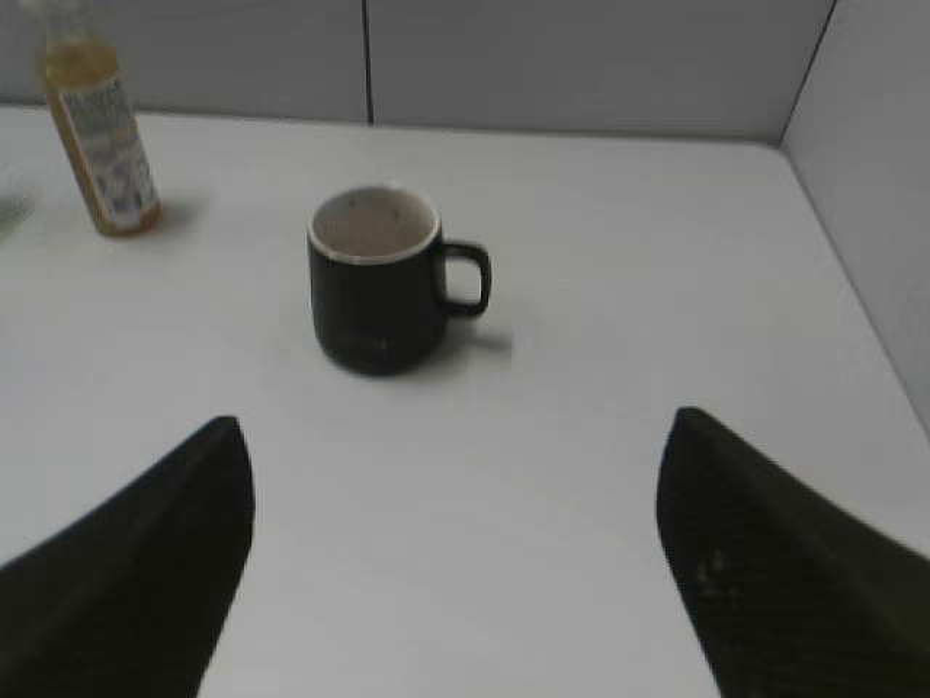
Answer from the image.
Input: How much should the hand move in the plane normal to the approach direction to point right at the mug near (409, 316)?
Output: left 26 mm / down 100 mm
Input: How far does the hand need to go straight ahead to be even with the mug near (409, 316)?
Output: about 292 mm
